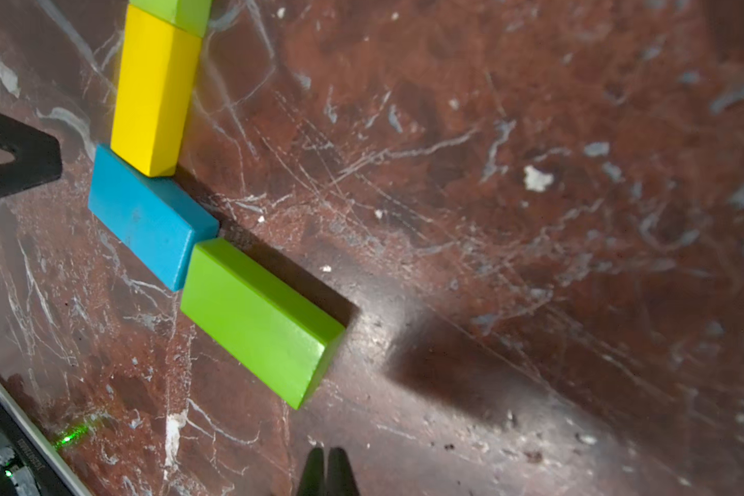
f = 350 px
- Gripper fingertips — closer to the yellow block at 162,50 or the lime green block at 269,326?
= lime green block
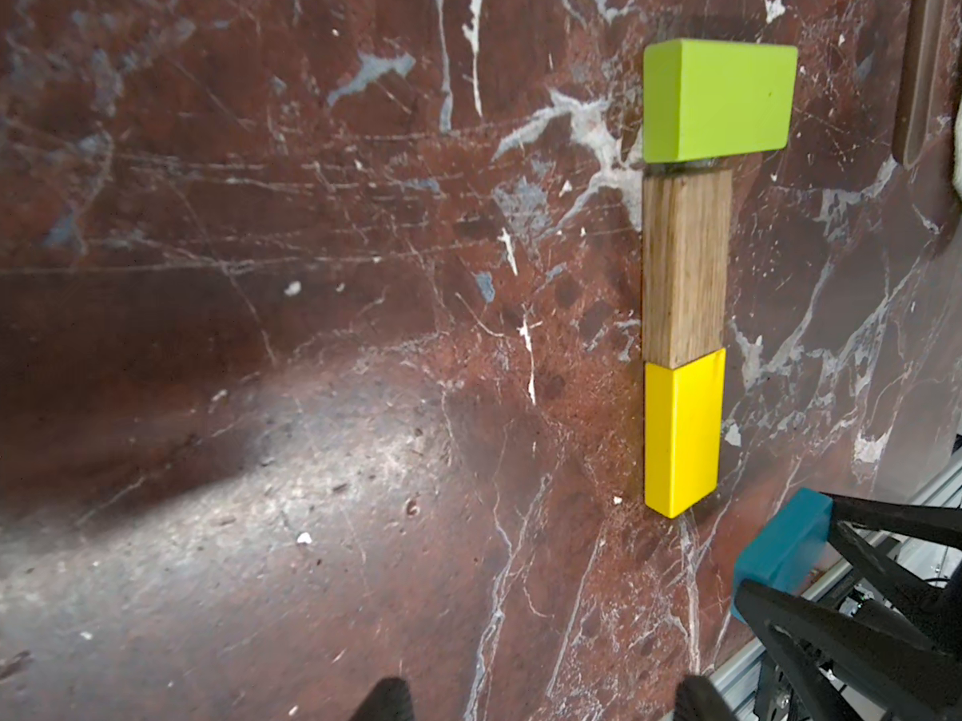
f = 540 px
- Gripper fingertips — closer to the lime green block at 715,85 or the wood block at 688,201?
= wood block
